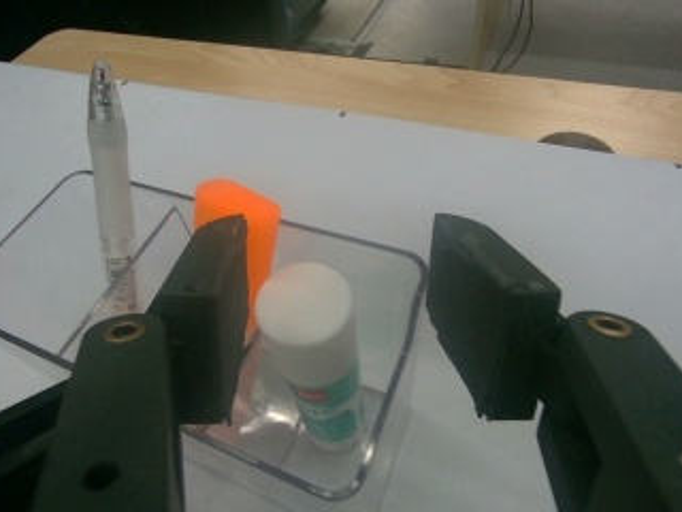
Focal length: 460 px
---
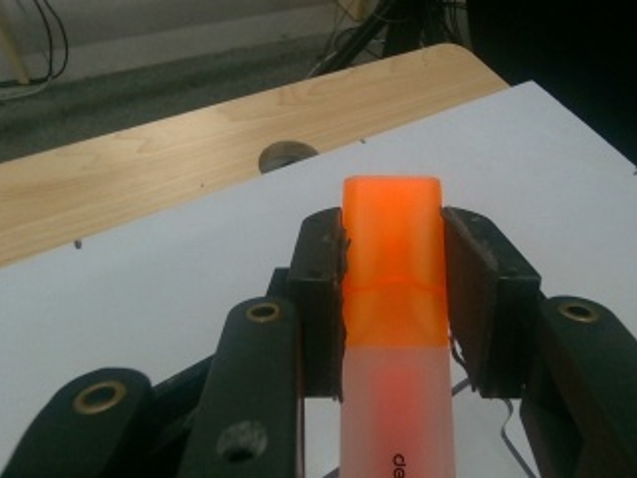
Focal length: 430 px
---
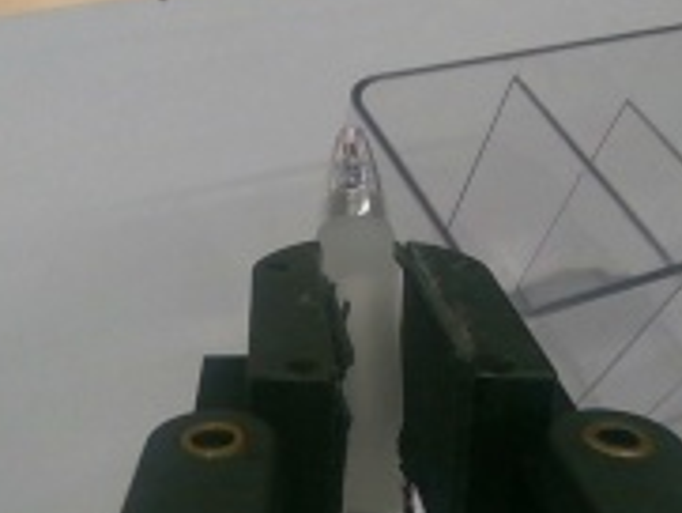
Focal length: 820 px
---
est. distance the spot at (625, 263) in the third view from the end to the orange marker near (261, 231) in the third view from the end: 19.7 centimetres
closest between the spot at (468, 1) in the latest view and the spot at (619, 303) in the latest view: The spot at (619, 303) in the latest view
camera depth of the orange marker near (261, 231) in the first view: 12.3 centimetres
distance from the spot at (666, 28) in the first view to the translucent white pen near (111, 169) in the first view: 188.1 centimetres
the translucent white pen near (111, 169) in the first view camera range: 13.8 centimetres
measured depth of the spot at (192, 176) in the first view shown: 30.2 centimetres
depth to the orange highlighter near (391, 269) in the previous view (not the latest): 9.6 centimetres
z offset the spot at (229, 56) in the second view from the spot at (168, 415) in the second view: 141.8 centimetres
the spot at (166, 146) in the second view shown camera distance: 33.3 centimetres
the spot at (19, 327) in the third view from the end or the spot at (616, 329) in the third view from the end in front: The spot at (616, 329) in the third view from the end
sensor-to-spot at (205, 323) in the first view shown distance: 7.4 centimetres
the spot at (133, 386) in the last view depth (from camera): 22.5 centimetres
